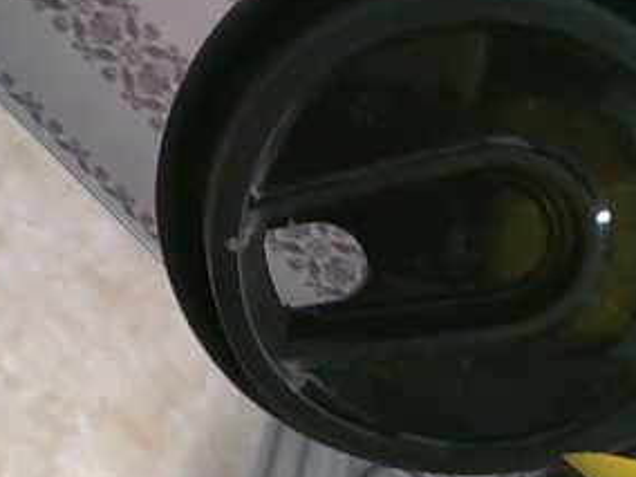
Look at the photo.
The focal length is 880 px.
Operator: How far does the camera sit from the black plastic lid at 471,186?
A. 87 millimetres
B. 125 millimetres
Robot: B.
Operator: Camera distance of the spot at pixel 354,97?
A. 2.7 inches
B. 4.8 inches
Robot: B.
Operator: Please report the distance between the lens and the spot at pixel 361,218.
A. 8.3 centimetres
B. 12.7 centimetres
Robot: B.
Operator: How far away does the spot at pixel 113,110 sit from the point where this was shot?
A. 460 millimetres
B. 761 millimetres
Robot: B.
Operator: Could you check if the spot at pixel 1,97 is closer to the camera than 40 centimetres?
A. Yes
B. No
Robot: B.
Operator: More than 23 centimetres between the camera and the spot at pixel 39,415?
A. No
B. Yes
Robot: B.
